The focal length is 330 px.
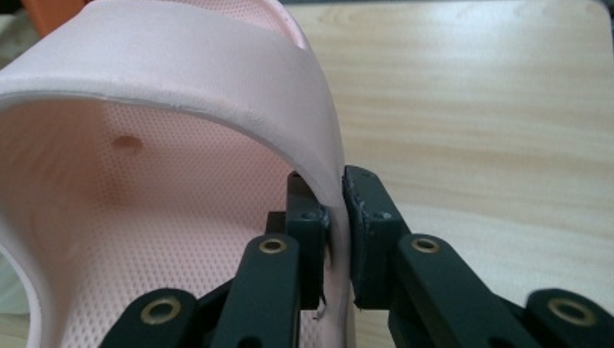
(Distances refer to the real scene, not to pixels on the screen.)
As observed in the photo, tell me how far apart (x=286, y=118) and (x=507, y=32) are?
262 mm

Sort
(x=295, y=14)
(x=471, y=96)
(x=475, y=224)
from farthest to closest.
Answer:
(x=295, y=14)
(x=471, y=96)
(x=475, y=224)

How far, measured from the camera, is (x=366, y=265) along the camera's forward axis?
0.261ft

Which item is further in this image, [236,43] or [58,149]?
[58,149]

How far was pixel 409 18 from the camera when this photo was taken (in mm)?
291

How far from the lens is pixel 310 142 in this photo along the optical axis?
85 mm

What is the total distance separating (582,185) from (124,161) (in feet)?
0.891

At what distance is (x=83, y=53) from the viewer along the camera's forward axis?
0.077 meters

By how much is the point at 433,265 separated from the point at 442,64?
0.785 feet

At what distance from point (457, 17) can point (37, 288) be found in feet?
1.082

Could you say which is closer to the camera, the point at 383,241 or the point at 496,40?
the point at 383,241

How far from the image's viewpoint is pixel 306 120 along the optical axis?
9.0cm

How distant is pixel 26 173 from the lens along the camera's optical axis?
117 millimetres

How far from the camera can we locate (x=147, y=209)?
171mm

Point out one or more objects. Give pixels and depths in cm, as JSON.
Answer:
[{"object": "pink slipper", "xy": [171, 139], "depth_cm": 18.2}]

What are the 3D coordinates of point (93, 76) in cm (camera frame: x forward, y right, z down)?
(7.1, -4.7, -2.1)

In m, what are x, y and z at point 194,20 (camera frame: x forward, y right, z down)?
(0.094, -0.032, -0.044)

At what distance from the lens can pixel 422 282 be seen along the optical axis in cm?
6.1
